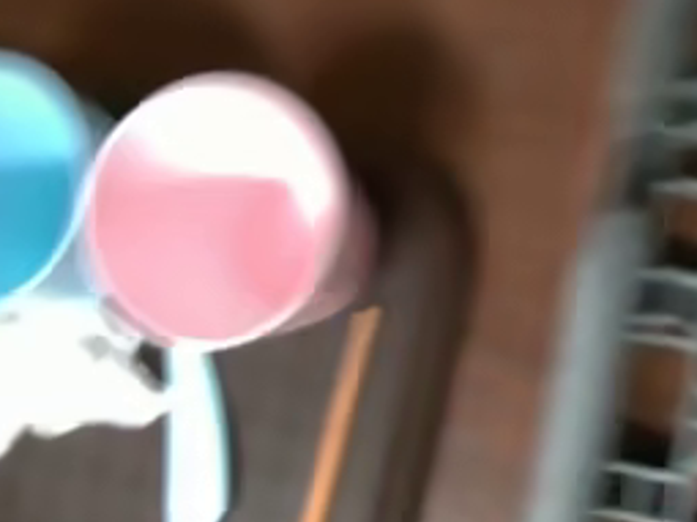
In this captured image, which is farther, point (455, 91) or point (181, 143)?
point (455, 91)

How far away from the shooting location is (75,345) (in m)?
0.35

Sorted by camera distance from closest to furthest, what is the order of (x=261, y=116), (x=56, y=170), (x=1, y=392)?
(x=261, y=116)
(x=56, y=170)
(x=1, y=392)

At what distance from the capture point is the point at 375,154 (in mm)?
338

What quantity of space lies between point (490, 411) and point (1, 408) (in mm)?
180

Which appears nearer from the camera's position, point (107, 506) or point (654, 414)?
point (654, 414)

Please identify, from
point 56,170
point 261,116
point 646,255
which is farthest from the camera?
point 56,170

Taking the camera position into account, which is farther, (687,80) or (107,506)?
(107,506)

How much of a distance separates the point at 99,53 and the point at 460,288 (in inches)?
6.95

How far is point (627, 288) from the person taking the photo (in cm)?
23.5

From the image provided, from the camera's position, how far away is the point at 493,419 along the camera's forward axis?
314 mm

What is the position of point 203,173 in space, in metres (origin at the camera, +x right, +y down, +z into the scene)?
(-0.044, -0.027, 0.292)

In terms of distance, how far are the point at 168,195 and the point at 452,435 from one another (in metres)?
0.13

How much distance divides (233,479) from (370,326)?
7.7 cm

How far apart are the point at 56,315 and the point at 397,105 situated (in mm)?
150

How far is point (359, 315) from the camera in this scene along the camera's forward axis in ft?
1.08

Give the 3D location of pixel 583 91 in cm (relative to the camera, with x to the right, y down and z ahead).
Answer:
(8.7, -6.2, 31.9)

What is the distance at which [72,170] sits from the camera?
12.31 inches

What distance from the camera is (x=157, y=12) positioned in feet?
1.22

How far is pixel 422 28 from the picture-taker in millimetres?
340

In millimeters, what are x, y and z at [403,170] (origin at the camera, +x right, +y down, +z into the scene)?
(22, -33, 332)

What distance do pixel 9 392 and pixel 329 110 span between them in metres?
0.16

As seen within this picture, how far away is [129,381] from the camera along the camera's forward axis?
1.126 feet
